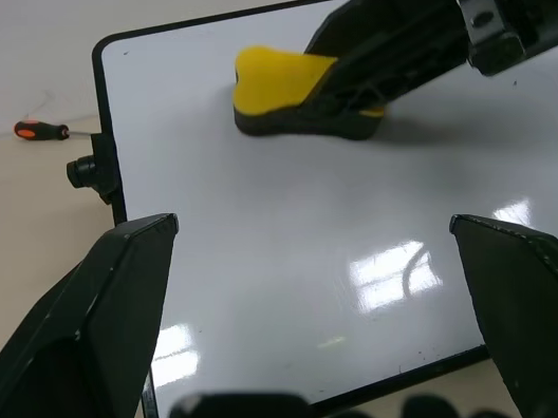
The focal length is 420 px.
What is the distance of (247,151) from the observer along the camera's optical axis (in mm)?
188

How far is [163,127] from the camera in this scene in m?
0.193

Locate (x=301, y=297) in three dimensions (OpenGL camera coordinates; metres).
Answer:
(0.009, -0.034, -0.161)

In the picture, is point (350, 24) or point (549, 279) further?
point (350, 24)

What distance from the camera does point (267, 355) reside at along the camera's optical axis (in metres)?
0.153

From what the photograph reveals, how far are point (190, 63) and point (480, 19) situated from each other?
139mm

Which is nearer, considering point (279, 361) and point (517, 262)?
point (517, 262)

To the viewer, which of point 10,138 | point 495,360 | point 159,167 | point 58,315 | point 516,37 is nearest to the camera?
point 58,315

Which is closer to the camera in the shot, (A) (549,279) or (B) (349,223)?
(A) (549,279)

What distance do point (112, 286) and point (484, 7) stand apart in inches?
4.86

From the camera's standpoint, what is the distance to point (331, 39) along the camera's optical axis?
0.176 meters

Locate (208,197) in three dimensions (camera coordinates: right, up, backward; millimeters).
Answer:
(-30, 5, -179)

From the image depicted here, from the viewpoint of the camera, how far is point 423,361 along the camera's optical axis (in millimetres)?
152

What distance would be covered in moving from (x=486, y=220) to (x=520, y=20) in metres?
0.073

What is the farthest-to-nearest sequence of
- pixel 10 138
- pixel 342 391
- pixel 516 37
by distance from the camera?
pixel 10 138 > pixel 342 391 > pixel 516 37

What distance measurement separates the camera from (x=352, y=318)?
0.520ft

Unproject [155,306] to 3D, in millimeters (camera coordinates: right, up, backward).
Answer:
(-26, -21, -89)

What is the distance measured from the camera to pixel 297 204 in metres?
0.177

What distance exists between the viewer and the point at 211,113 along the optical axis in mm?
196

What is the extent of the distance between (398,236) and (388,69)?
6.7 cm

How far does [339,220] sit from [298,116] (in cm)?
4.8

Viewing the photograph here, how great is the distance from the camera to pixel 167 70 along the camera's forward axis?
20.7cm

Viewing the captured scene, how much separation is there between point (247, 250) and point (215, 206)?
24 millimetres
